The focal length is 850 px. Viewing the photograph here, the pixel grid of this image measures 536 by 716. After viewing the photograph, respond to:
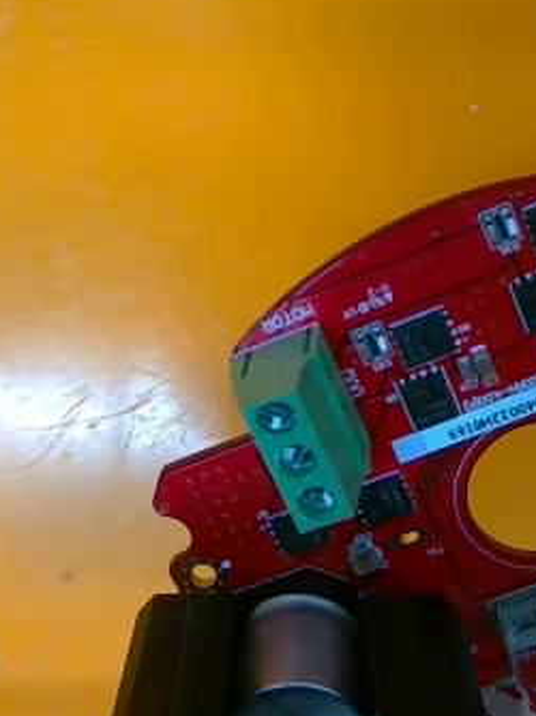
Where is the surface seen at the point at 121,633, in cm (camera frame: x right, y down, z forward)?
(-3.2, 5.9, 19.6)

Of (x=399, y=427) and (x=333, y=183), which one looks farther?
(x=333, y=183)

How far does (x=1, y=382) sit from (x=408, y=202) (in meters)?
0.081

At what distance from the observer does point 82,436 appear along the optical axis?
16.5cm

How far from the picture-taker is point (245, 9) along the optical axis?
11.9 centimetres

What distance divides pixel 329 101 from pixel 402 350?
47 millimetres

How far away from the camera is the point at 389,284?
0.325 feet

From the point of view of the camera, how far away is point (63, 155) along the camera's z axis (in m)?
0.133

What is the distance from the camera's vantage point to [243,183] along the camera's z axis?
0.444 feet

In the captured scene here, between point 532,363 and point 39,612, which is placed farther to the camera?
point 39,612

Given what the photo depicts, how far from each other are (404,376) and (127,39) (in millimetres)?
65

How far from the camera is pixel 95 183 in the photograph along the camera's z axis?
136 millimetres

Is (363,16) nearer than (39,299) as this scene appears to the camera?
Yes

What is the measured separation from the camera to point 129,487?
0.172 meters

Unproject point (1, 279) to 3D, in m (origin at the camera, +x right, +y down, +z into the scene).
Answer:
(-0.046, -0.014, 0.146)

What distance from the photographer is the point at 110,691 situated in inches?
8.14

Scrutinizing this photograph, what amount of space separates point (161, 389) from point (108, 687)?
8.5cm

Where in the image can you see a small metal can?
(296,712)
